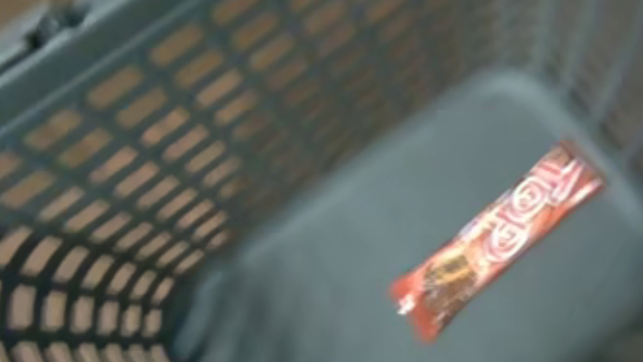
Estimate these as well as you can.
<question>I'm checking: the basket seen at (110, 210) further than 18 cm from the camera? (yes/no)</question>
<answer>yes</answer>
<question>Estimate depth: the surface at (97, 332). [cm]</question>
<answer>about 42.5 cm</answer>
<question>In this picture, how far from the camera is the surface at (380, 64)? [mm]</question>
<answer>about 424 mm</answer>
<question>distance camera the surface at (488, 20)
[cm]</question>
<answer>about 44.1 cm</answer>
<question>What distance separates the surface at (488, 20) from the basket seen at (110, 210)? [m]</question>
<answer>about 0.280 m</answer>
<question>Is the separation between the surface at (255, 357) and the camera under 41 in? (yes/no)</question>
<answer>yes</answer>
